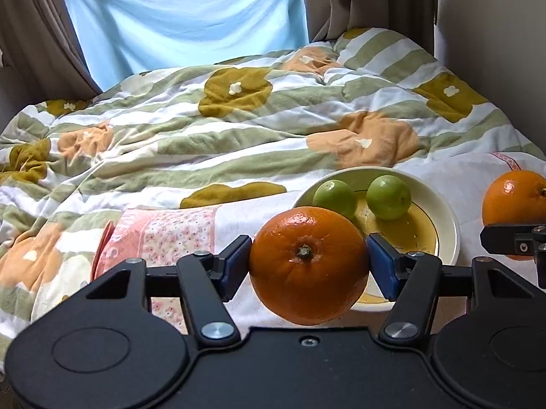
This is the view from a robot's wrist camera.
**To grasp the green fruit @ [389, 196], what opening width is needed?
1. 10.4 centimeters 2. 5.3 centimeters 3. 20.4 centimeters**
2

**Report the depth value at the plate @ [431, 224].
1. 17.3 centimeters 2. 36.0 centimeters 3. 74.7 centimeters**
2

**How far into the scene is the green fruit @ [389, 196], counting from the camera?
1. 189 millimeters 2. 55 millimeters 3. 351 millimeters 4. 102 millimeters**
3

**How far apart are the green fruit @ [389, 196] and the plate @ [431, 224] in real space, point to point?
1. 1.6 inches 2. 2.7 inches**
2

